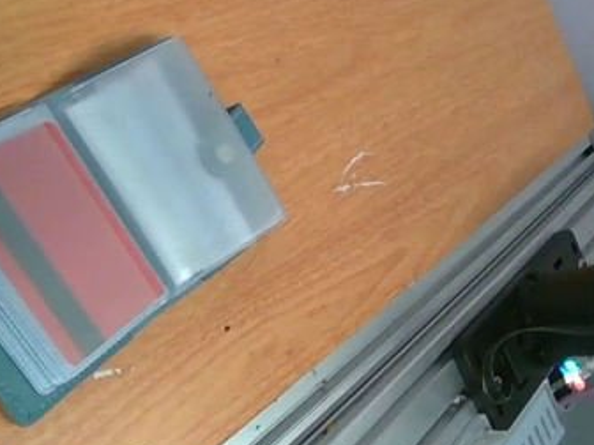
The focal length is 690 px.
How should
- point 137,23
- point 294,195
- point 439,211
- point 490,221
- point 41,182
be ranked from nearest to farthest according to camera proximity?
point 41,182 → point 137,23 → point 294,195 → point 439,211 → point 490,221

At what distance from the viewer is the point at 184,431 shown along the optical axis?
0.304 metres

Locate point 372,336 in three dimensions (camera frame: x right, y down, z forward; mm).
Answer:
(44, 66, 398)

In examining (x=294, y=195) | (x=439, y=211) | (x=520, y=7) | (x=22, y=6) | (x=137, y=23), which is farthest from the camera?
(x=520, y=7)

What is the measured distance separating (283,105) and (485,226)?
0.195 m

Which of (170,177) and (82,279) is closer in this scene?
(82,279)

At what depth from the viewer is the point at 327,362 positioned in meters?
0.371

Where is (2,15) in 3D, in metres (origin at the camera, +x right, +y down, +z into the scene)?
(-0.122, -0.086, 0.292)

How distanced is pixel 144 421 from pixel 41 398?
0.049 meters

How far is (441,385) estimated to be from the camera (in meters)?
0.426

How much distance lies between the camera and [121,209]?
29.6 cm

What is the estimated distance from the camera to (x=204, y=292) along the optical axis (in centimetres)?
32.7

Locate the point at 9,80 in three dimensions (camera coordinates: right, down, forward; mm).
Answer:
(-117, -58, 288)

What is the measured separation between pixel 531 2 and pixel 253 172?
43.9 cm

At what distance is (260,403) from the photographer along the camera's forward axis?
13.17 inches

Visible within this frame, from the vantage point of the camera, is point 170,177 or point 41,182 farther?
point 170,177

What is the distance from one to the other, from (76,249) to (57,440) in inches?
2.91

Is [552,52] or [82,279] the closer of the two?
[82,279]

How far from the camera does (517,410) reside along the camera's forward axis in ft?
1.488

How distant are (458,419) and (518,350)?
2.84 inches

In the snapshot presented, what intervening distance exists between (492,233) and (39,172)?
338 mm

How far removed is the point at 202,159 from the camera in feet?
1.014

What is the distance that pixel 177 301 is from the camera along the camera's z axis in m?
0.317
